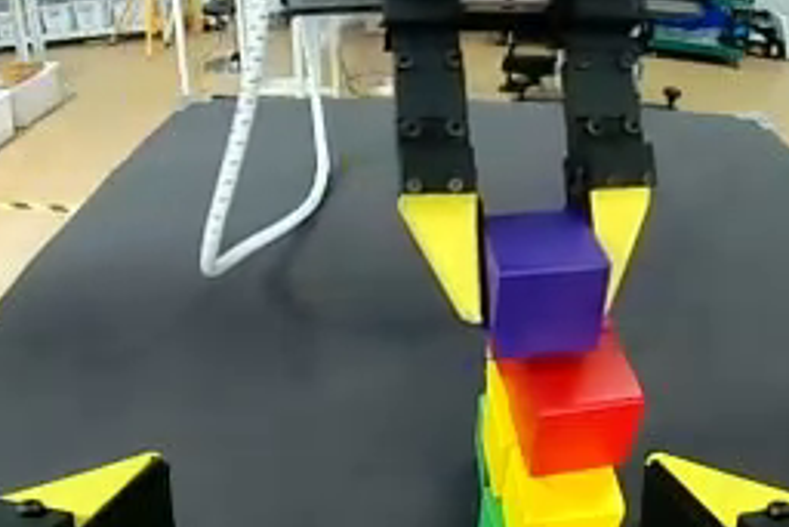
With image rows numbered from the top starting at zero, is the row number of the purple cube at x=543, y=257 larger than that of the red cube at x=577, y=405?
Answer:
no
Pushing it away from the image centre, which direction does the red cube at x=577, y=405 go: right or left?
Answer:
right
